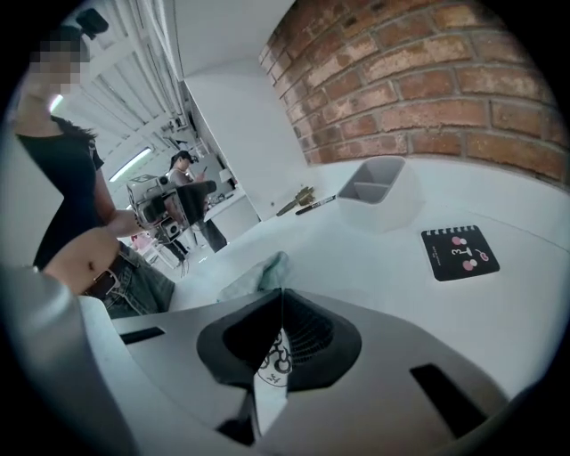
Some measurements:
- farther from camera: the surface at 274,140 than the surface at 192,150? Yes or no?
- no
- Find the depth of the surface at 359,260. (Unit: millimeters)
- Along the camera's viewing axis, the surface at 359,260 is 175 mm out.
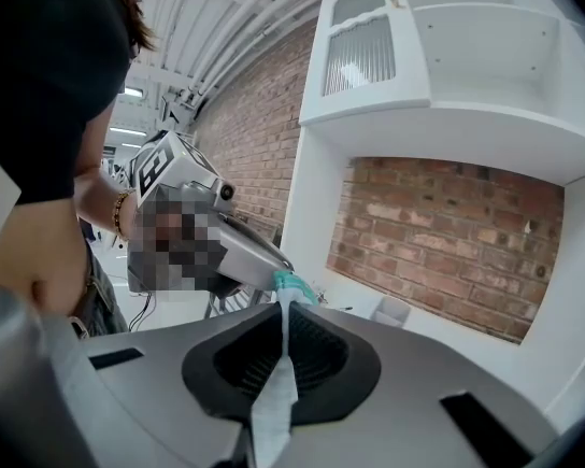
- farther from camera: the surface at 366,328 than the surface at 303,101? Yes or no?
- no
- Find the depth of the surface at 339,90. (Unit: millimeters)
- Along the camera's viewing axis, the surface at 339,90 is 285 mm out.
